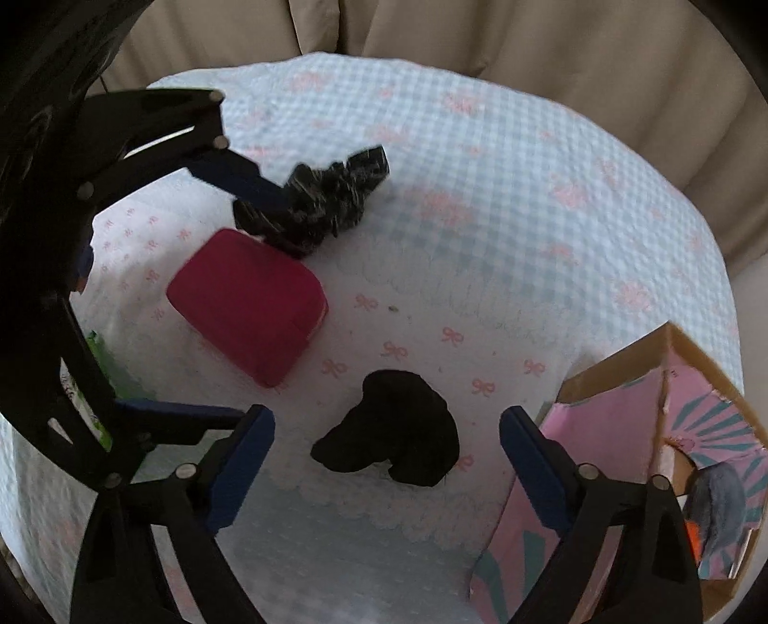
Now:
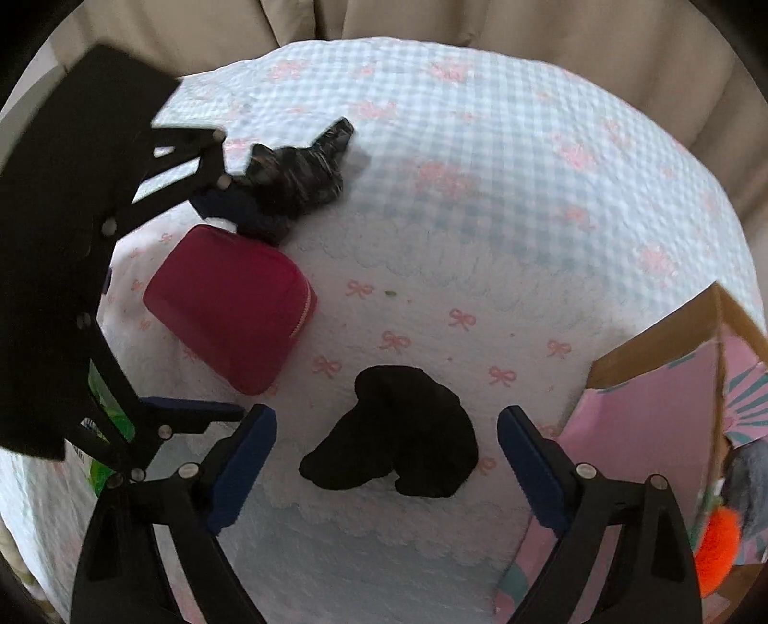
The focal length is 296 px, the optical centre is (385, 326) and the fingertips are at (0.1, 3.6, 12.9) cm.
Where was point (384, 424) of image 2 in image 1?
[384, 419]
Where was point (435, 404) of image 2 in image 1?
[429, 406]
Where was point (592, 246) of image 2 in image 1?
[572, 280]
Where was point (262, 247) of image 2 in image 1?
[284, 257]
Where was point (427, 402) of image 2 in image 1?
[423, 403]
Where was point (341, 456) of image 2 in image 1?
[345, 450]
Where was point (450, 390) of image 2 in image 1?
[439, 395]
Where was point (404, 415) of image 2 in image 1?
[401, 412]
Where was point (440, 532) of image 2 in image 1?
[424, 518]
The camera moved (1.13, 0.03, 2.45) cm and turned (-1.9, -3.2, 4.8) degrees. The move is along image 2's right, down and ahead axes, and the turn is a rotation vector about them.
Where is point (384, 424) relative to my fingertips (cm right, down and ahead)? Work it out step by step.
Match in image 1: (384, 419)
Lens distortion: small
Without the rotation = (384, 419) rotated by (1.9, 3.2, -4.8) degrees = (408, 408)
Disparity in x = 408 - 384 = 24 px
Pixels from centre = 408 - 385 = 23 px
Depth = (focal length · move right - pixels from centre · move ahead) / disparity = (296 · 1.13 - 23 · 2.45) / 24 = (334.48 - 56.35) / 24 = 278.13 / 24 = 11.6 cm
Right of the camera ≈ -0.1 cm
Down from the camera ≈ 4.0 cm
From the fingertips = (right, down, depth) - fingertips = (-0.1, 4.0, 11.6) - (0.1, 3.6, 12.9) = (-0.2, 0.4, -1.3) cm
Between the fingers? yes
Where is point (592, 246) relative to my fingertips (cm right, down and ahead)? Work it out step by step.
Match in image 1: (572, 280)
Lens distortion: too large to triangulate
Depth ≈ 16.6 cm
Right of the camera ≈ 14.6 cm
Down from the camera ≈ -5.7 cm
From the fingertips = (right, down, depth) - fingertips = (14.6, -5.7, 16.6) - (0.1, 3.6, 12.9) = (14.5, -9.3, 3.7) cm
Between the fingers? no
